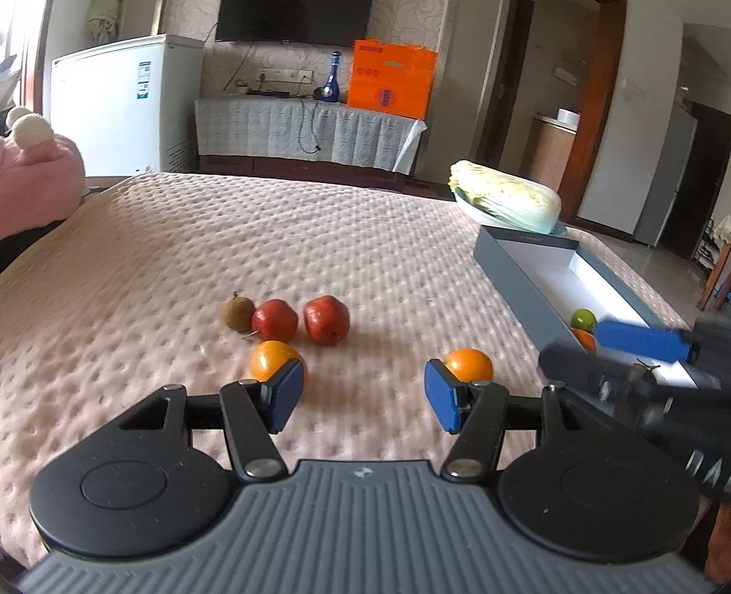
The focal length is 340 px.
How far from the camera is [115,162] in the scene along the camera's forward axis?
138.1cm

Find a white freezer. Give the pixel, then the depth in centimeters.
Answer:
[124, 101], 120.3 centimeters

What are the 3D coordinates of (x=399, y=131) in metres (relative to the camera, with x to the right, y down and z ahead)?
(0.185, -0.798, 1.634)

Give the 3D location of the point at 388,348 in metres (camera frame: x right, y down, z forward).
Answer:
(0.018, 0.047, 0.253)

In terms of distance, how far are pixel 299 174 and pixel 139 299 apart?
162.8cm

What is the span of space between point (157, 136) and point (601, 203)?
3.21 meters

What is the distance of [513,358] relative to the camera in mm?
262

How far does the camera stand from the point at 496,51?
168.6 cm

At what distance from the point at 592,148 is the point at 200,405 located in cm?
288.5

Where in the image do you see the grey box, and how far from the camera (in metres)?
[512,281], 0.320 metres

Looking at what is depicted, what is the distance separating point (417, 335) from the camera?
27.1 centimetres

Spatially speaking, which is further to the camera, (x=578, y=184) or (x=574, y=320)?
(x=578, y=184)

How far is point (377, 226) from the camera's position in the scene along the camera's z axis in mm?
440

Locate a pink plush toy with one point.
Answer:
(32, 192)

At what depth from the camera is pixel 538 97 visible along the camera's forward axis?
2.87 m

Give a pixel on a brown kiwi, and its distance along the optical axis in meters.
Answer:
(238, 313), 0.231 meters

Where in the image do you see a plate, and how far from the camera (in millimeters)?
(482, 215), 469 millimeters

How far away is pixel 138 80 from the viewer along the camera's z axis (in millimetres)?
1161

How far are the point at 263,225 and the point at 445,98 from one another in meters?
1.96

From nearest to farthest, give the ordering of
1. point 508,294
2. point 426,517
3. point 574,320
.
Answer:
point 426,517, point 574,320, point 508,294

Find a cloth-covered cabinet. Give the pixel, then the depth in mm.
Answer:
(306, 133), 1624 mm

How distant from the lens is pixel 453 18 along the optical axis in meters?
1.58
